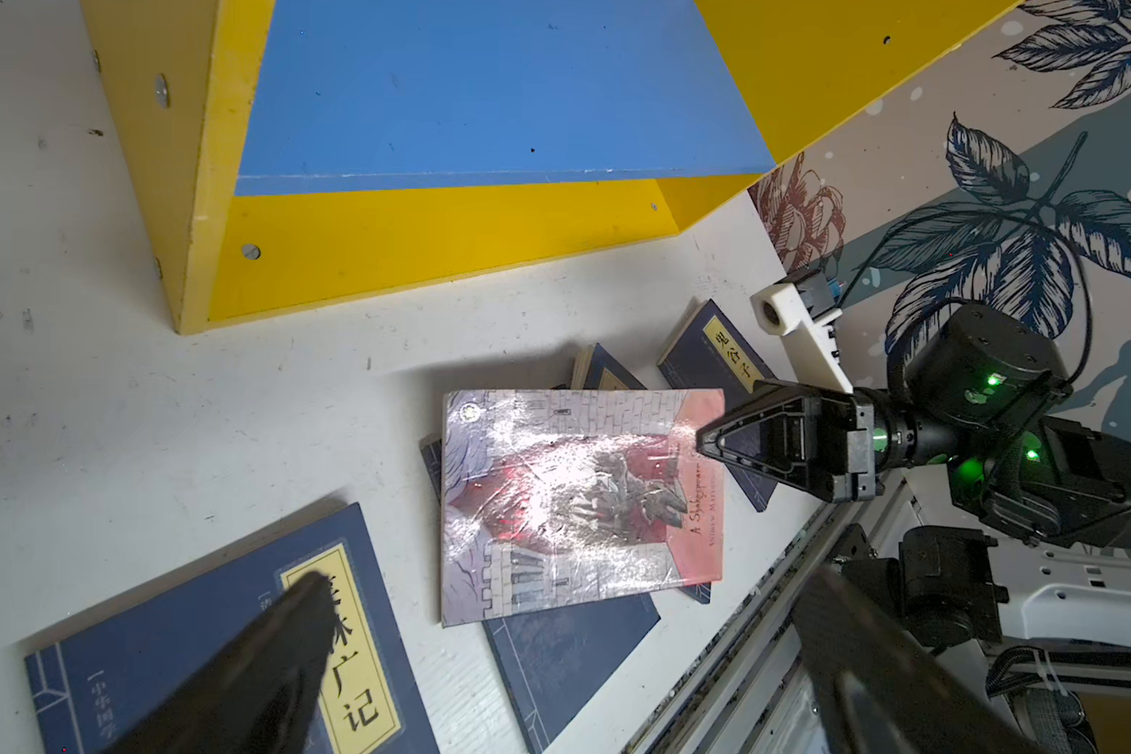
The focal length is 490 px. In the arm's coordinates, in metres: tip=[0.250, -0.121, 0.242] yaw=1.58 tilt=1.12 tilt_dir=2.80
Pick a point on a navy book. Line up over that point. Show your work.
Navy book: at (561, 647)
Where the gripper would land: (299, 619)
Error right in the image ≈ 0.162 m
Error up in the image ≈ -0.014 m
Image right, in the arm's axes = (cos(yaw), sin(yaw)) = (cos(1.58), sin(1.58)) = (-0.009, 1.000)
Image up, in the arm's axes = (-sin(yaw), cos(yaw)) = (-1.000, -0.009)
Move = error right × image right + error up × image up = 0.162 × (-0.009, 1.000) + (-0.014) × (-1.000, -0.009) = (0.013, 0.162) m
New position = tip + move = (0.250, -0.121) + (0.013, 0.162) = (0.263, 0.041) m
Length of the move = √(0.013² + 0.162²) = 0.163 m
Already lined up (within 0.02 m)? 0.163 ≥ 0.02, so no
